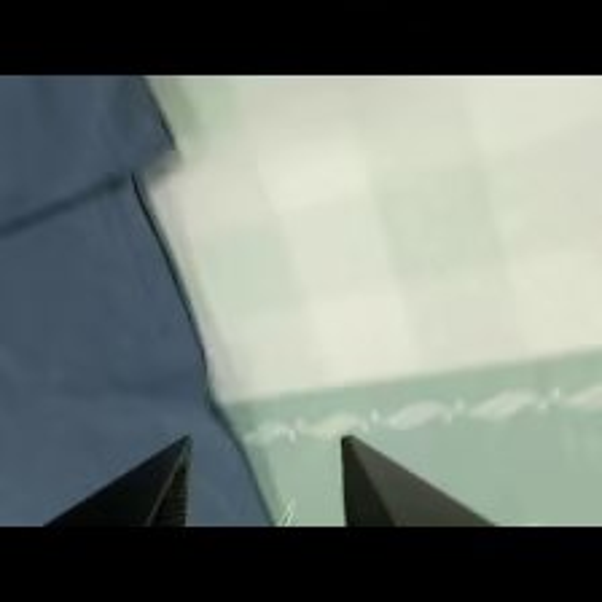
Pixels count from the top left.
Point <364, 135> sits 0.24m from the camera.
The distance between the lens and point <595, 407> is 0.24m.
The z-distance from the camera to point <108, 506> is 0.14m.
The camera is separated from point <100, 130> by 0.27m.
From where the picture was taken, point <458, 444> is about 0.27m away.
The estimated distance from point <595, 407> to point <364, 135> is 0.14m.
The distance from the camera to point <288, 259> comes out to 0.27m.
